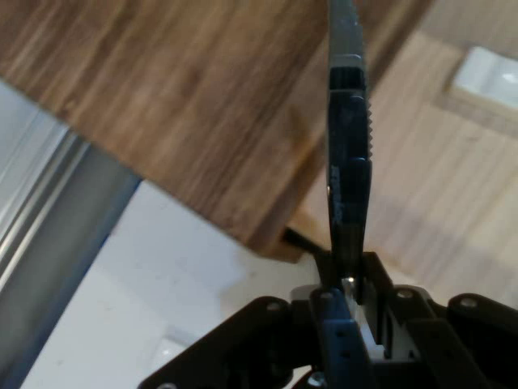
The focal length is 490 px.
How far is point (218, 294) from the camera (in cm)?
48.9
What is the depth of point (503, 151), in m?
0.421
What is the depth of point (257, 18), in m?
0.379
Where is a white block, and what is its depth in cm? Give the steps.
Pixel: (486, 79)
Opposite edges: (482, 107), (503, 56)
Size in the image = √((503 − 482)² + (107 − 56)²) = 55 px
Real size ≈ 4.5 cm
Distance from the camera = focal length × real size / size in the image = 490 × 4.5 / 55 = 40.1 cm
